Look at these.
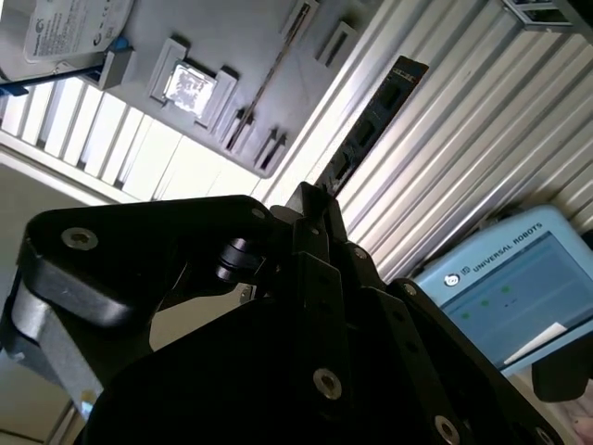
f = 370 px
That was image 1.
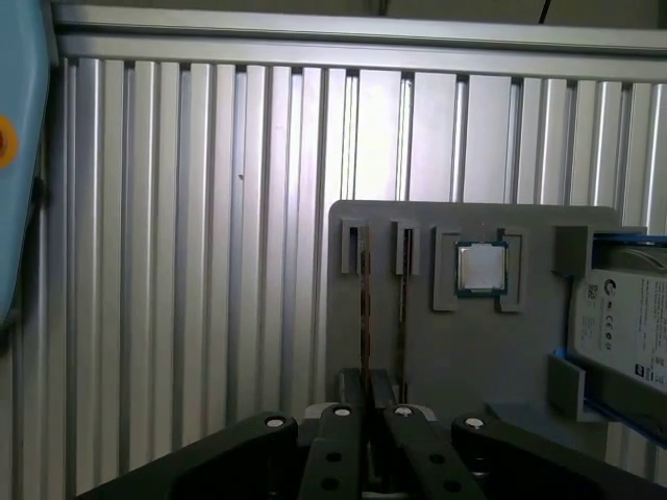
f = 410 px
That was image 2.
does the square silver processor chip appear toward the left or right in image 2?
right
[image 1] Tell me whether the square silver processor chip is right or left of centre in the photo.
left
